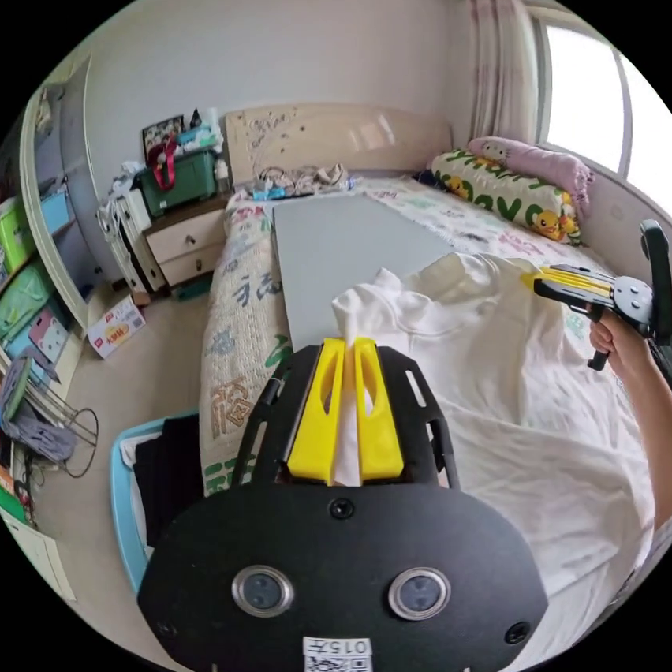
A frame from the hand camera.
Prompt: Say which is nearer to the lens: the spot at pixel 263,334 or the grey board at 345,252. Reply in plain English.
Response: Depth-wise, of the spot at pixel 263,334 and the grey board at 345,252, the nearer is the spot at pixel 263,334.

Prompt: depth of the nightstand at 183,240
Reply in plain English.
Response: The scene depth at the nightstand at 183,240 is 1297 millimeters.

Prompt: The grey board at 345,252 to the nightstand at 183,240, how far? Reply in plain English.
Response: The vector from the grey board at 345,252 to the nightstand at 183,240 has a length of 1392 millimeters.

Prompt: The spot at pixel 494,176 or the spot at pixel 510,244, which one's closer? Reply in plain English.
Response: When the spot at pixel 510,244 and the spot at pixel 494,176 are compared by distance to the camera, the closer is the spot at pixel 510,244.

